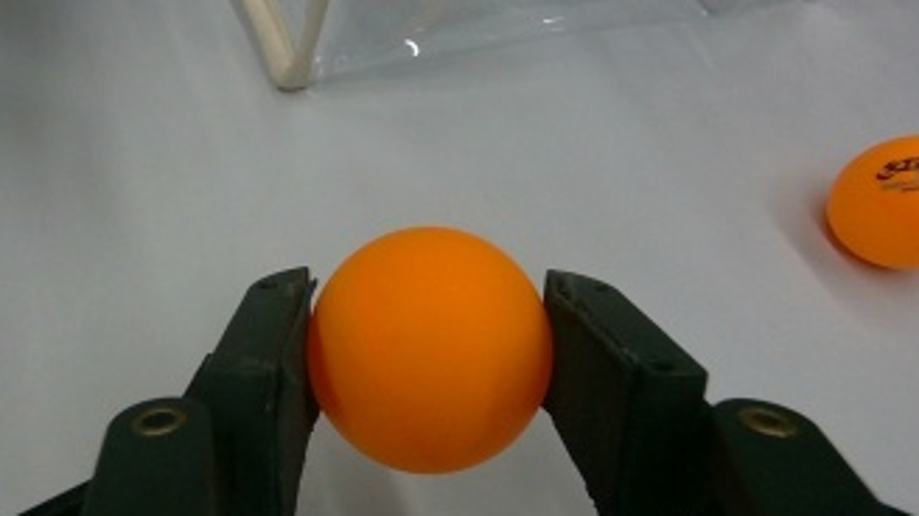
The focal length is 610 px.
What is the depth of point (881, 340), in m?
0.18
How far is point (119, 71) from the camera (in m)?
0.20
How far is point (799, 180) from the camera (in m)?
0.21
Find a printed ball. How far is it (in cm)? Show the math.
Position in the image: (906, 203)
Opposite edges: (895, 138), (895, 270)
Apparent size = 270 - 138 = 132 px
Real size ≈ 3.9 cm
Depth = focal length * real size / apparent size = 610 * 3.9 / 132 = 18.0 cm
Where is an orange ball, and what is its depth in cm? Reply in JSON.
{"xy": [430, 349], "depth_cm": 7.4}
